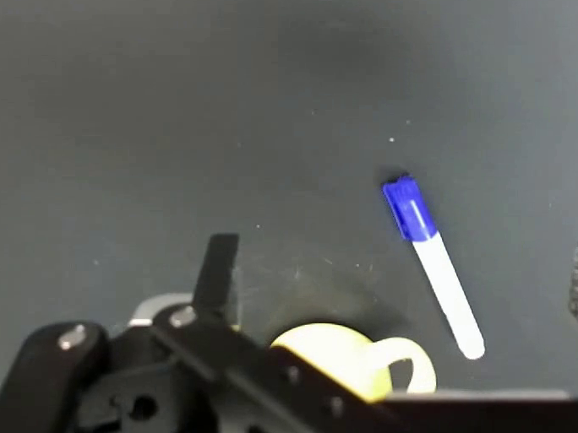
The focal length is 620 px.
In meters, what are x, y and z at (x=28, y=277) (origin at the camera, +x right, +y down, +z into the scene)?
(-0.171, 0.040, 0.410)

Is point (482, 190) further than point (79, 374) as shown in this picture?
Yes

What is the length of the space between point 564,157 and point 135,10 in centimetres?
24.2

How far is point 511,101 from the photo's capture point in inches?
12.67

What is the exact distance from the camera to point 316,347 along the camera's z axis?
1.326 feet

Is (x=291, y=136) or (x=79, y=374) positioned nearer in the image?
(x=79, y=374)

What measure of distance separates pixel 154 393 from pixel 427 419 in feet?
0.169

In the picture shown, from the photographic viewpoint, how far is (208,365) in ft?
0.329

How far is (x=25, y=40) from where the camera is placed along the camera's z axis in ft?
1.076

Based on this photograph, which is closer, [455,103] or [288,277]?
[455,103]

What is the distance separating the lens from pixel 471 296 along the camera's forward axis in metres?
0.388

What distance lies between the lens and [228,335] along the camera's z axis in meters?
0.111

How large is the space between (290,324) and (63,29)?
0.225 metres

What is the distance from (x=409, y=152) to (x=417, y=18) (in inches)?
2.89

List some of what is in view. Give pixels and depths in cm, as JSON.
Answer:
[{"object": "mug", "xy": [333, 353], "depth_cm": 40.1}]

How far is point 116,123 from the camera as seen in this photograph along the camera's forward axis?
1.144 ft

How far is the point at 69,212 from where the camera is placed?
0.382 m

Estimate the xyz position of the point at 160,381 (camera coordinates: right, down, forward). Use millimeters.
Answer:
(-23, 30, 115)
